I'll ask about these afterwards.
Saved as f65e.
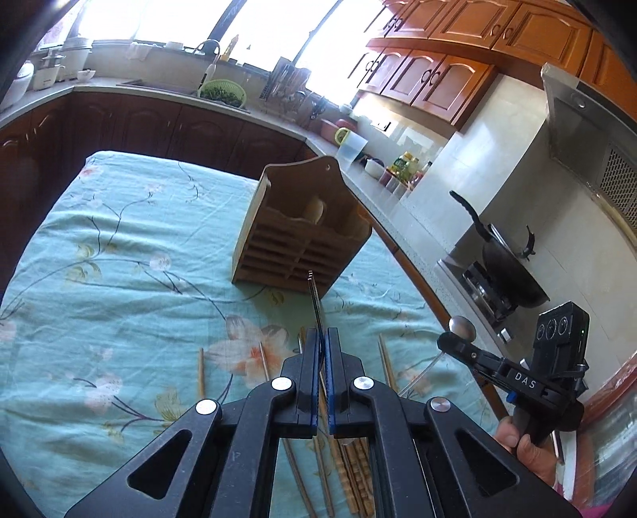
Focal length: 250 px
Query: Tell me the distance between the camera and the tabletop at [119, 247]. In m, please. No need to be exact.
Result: About 0.25 m.
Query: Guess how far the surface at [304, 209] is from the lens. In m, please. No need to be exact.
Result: About 0.34 m.
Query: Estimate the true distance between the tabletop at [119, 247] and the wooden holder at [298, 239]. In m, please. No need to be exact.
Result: About 0.25 m.
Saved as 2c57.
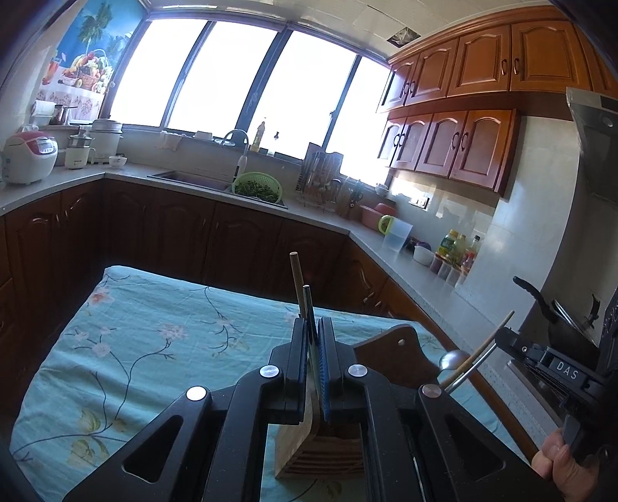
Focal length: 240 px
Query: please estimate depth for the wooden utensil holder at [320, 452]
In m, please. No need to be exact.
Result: About 0.15 m.
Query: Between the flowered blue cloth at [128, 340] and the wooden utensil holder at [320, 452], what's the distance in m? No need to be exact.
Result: About 0.30 m.
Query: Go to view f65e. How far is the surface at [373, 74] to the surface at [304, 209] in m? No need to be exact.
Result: About 1.77 m.
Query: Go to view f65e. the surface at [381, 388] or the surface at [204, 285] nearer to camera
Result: The surface at [381, 388].
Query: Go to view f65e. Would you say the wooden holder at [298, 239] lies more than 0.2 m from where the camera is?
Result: Yes.
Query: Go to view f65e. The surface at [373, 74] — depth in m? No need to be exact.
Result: About 1.37 m.
